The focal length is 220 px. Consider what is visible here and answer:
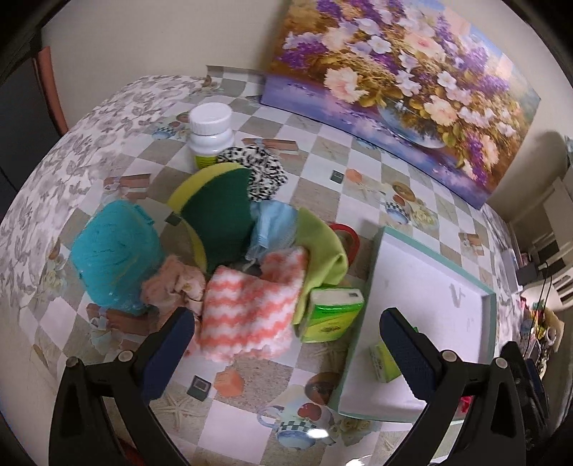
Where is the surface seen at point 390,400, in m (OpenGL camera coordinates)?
(0.126, -0.185, -0.193)

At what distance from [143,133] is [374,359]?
1.660ft

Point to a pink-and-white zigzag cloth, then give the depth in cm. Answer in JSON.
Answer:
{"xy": [250, 315], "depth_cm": 17.5}

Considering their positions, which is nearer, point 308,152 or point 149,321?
point 149,321

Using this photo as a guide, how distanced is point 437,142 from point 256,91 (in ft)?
1.353

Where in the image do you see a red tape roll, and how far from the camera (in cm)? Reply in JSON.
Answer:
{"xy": [347, 236], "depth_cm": 28.0}

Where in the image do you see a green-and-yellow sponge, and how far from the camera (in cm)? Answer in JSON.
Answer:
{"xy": [215, 218], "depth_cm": 17.9}

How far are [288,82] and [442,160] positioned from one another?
36.1 centimetres

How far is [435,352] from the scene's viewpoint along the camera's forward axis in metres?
0.065

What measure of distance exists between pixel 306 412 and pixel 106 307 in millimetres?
212

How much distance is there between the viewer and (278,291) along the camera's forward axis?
169 mm

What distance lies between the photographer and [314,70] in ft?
1.043

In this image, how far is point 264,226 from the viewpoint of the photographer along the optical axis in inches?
8.43

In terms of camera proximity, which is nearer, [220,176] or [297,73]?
[220,176]

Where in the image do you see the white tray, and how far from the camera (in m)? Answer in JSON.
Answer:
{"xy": [429, 297], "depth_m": 0.261}

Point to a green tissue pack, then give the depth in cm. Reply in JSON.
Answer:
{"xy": [333, 311], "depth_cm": 17.3}

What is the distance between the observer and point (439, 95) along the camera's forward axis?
0.272 meters

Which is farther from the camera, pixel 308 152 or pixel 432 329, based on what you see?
pixel 308 152

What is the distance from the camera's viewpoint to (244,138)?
332mm

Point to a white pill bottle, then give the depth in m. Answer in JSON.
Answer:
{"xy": [211, 132], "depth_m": 0.204}

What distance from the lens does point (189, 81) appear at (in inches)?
16.42

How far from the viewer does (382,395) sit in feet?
0.639

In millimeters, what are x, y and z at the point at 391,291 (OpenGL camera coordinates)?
(136, -58, -255)
